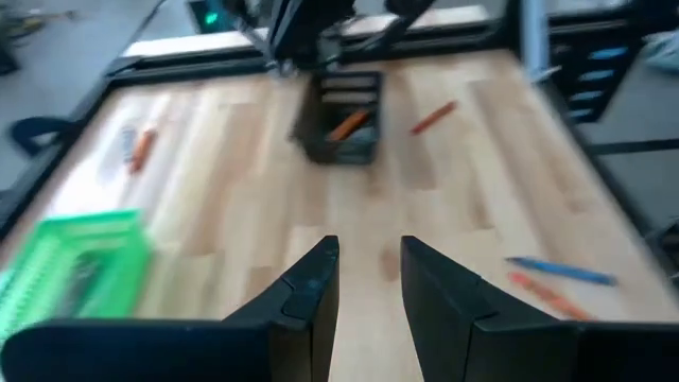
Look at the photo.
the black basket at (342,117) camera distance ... 52 cm
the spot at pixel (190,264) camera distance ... 38 cm
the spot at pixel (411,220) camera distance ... 39 cm
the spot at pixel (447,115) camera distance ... 50 cm
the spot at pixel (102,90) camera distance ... 61 cm
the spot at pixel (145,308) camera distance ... 35 cm
